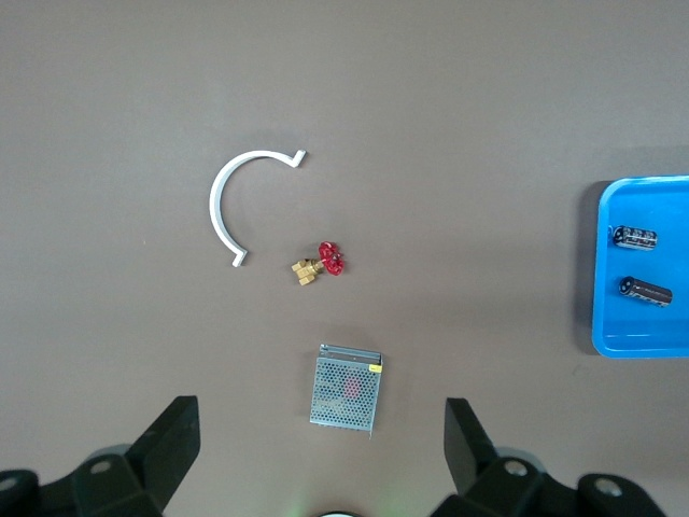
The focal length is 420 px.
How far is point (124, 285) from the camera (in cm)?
66.6
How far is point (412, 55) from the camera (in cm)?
59.1
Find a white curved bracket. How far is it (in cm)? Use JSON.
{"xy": [216, 191], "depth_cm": 61.7}
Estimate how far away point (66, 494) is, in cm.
10.0
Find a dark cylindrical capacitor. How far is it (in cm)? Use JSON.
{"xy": [626, 237], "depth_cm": 58.7}
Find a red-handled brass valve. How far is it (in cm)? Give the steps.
Position in the image: (307, 268)
Edge pixels: (297, 275), (340, 254)
Size in pixels = √((340 − 297)² + (275 − 254)²) = 48 px
Actual size ≈ 7.2 cm
Depth = focal length × actual size / size in pixels = 420 × 7.2 / 48 = 63.0 cm
